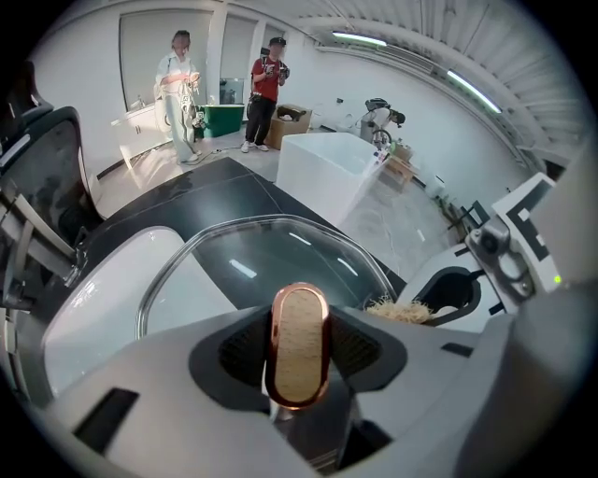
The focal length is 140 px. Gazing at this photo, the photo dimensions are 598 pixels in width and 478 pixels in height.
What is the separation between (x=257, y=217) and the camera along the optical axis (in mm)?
204

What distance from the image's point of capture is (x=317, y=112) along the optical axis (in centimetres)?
349.8

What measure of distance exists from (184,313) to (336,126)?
4.834m

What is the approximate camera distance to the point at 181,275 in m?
0.131

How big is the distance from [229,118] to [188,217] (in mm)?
3036

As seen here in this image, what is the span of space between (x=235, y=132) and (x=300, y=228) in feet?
10.781

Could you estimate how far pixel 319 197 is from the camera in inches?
44.90

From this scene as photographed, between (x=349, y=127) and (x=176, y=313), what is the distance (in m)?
4.689

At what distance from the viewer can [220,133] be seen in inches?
81.06

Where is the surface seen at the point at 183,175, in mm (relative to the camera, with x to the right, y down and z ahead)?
(-236, -129, 231)

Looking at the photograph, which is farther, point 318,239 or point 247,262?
point 318,239

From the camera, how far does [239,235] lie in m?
0.180

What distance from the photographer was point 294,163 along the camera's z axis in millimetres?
1083

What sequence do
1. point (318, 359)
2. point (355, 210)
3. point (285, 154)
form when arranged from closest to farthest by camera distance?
point (318, 359), point (285, 154), point (355, 210)

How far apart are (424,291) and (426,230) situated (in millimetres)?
2510

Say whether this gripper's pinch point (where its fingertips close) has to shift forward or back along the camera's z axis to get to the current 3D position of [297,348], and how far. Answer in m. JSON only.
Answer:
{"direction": "back", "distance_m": 0.041}

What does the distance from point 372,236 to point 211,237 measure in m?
1.512

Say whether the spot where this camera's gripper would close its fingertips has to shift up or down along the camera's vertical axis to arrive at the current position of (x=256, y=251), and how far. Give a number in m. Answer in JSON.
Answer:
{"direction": "up", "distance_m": 0.036}

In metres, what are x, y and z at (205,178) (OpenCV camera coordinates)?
(-0.182, -0.117, 0.236)

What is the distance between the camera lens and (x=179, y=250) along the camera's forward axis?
0.477 feet

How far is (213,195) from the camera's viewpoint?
0.214 meters

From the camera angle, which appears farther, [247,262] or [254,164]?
[254,164]

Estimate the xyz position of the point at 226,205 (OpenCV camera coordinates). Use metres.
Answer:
(-0.113, -0.051, 0.206)

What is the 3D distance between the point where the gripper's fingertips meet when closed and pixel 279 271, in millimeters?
63

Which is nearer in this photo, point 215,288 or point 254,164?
point 215,288

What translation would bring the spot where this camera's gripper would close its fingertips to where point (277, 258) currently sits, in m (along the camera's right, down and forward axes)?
(-0.034, -0.028, 0.063)

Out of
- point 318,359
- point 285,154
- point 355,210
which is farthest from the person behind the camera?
point 355,210
